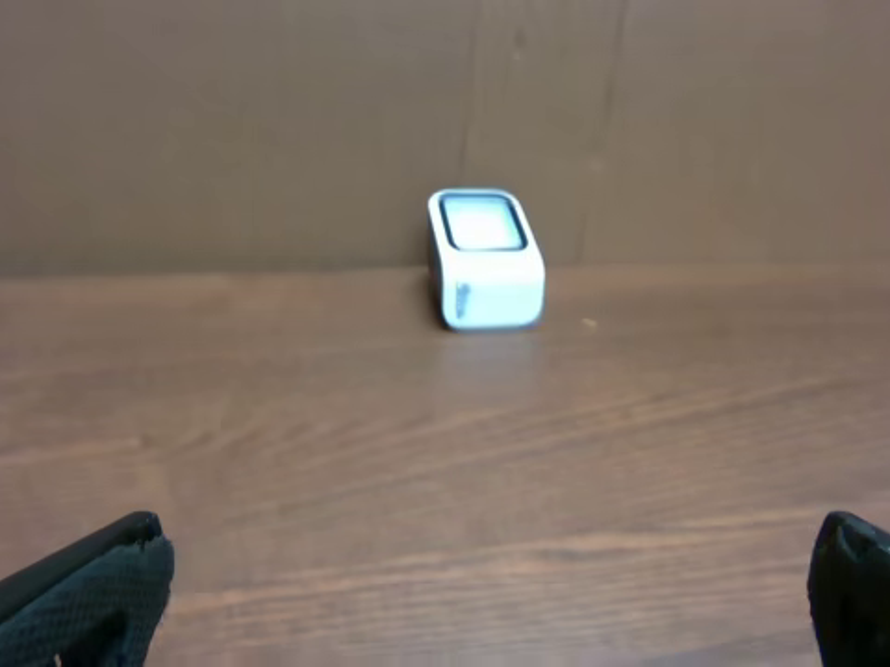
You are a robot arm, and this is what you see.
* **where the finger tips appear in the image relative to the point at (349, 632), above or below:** above
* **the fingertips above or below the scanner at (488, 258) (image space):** below
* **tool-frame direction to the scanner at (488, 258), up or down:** down
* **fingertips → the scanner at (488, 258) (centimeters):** 42
